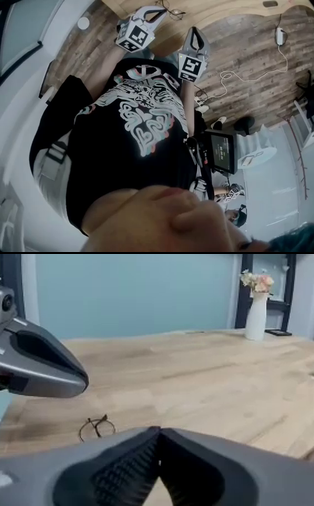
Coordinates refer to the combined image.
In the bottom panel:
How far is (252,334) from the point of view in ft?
2.407

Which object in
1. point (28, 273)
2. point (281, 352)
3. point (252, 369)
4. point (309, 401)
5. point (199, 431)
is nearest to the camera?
point (199, 431)

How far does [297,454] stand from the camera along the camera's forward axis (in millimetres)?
208

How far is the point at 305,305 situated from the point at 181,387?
2.064 meters

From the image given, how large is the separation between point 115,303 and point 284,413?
102.4 cm

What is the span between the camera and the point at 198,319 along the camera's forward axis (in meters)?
1.259

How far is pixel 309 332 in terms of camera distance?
1.521m

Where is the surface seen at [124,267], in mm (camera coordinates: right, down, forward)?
(-204, -689, 883)

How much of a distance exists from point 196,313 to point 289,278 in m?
1.362

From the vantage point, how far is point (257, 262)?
121.1 cm

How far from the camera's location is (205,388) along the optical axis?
1.233ft

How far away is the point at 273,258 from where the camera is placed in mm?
1253

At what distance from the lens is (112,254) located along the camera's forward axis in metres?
0.816

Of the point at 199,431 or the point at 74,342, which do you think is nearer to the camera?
the point at 199,431

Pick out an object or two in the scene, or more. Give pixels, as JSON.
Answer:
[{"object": "glasses", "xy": [95, 425]}]

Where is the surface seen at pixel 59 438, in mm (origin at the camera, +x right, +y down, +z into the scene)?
(-145, 93, 233)

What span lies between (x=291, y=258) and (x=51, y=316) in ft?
7.883

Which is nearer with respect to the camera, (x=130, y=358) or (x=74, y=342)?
(x=130, y=358)
